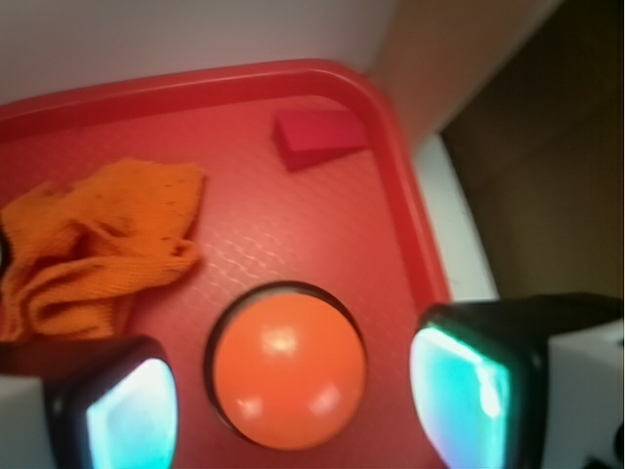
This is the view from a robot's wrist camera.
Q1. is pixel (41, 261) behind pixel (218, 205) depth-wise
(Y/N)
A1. N

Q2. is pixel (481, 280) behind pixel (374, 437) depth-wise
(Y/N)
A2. Y

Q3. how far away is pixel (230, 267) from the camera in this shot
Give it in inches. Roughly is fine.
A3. 7

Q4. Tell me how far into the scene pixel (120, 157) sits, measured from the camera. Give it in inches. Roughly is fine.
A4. 8

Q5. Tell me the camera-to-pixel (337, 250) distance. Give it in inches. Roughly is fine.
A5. 8

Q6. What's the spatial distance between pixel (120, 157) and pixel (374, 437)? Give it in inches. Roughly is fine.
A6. 9

